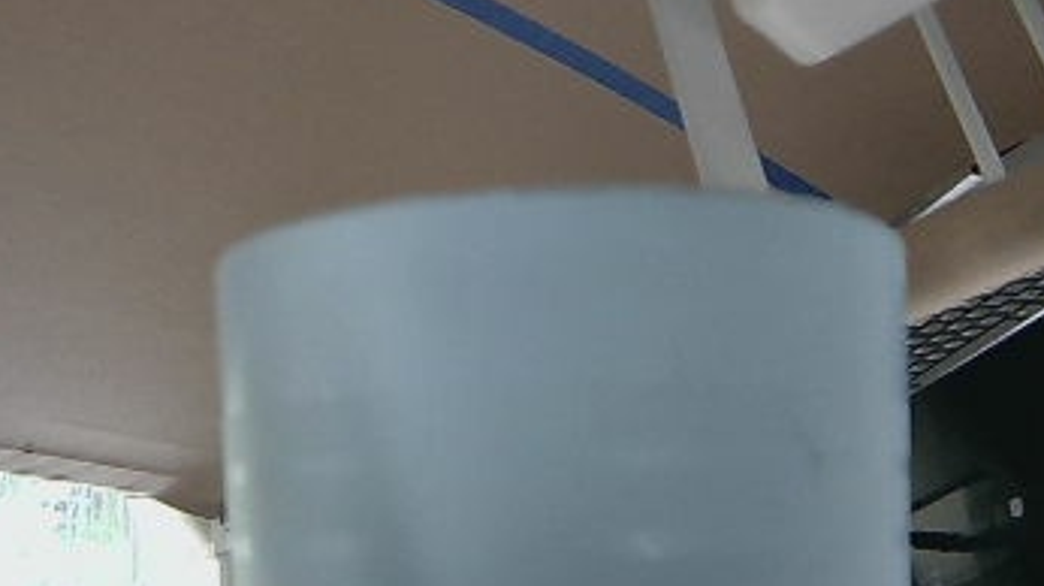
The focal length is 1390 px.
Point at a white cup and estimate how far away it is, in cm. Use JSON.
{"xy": [571, 445], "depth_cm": 10.0}
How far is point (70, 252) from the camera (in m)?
0.508
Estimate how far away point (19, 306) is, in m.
0.537
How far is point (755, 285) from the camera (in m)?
0.105
